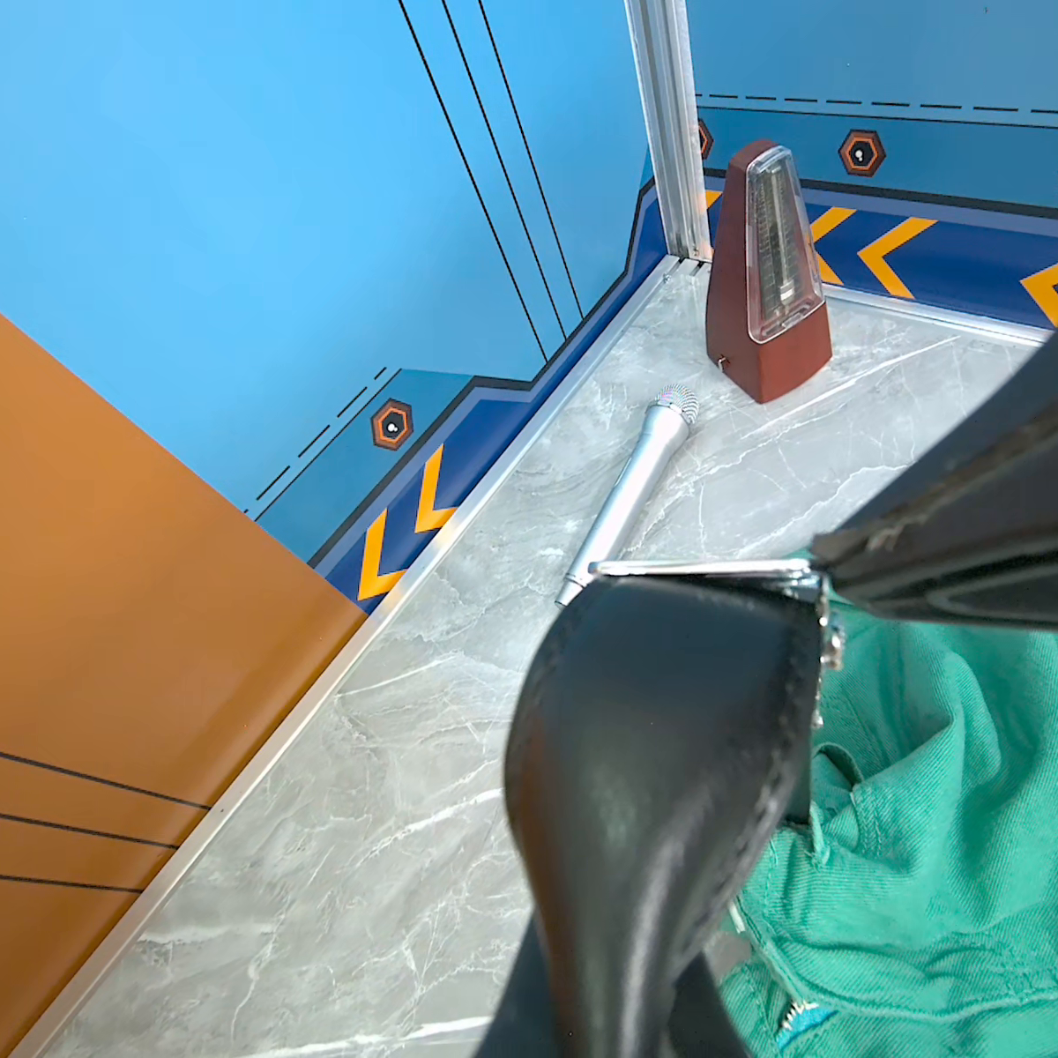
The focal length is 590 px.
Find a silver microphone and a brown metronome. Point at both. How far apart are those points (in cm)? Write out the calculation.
Silver microphone: at (668, 420), depth ≈ 56.2 cm
Brown metronome: at (768, 317), depth ≈ 54.7 cm
Gap across the image ≈ 12.6 cm
Depth gap = 56.2 - 54.7 = 1.5 cm
Straight-line distance = sqrt(gap across the image^2 + depth gap^2) = sqrt(12.6^2 + 1.5^2) = 12.7 cm
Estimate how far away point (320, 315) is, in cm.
46.2
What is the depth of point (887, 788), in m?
0.30
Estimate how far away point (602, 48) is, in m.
0.60
